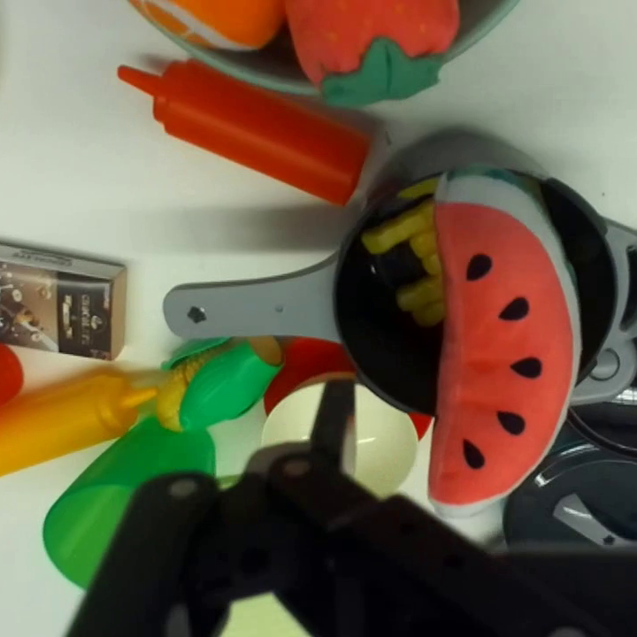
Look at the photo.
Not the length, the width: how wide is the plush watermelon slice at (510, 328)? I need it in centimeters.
4.6

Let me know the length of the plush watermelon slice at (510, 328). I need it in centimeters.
11.1

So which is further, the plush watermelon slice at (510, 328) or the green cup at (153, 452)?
green cup

